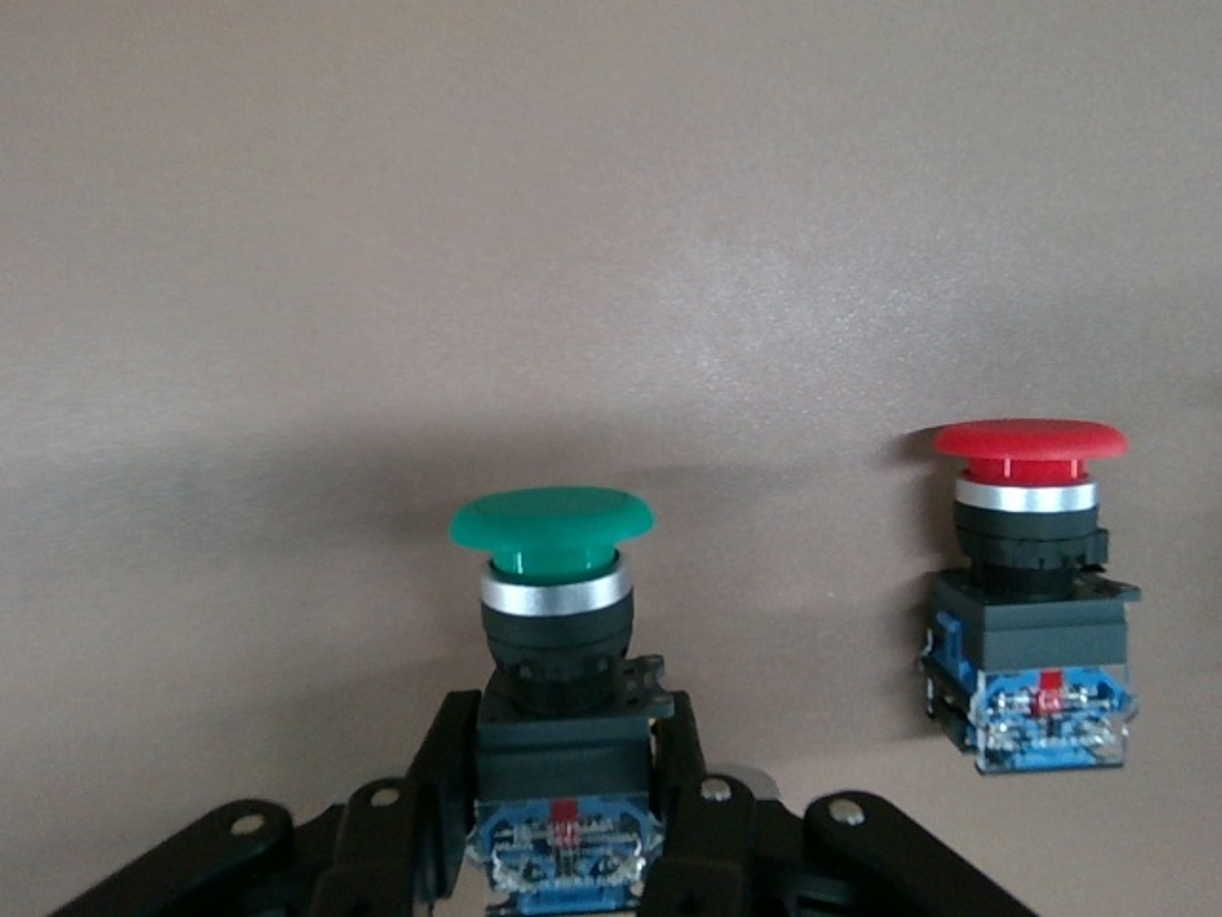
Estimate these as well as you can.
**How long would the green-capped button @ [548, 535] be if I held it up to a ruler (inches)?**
1.3 in

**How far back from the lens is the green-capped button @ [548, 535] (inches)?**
5.0 in

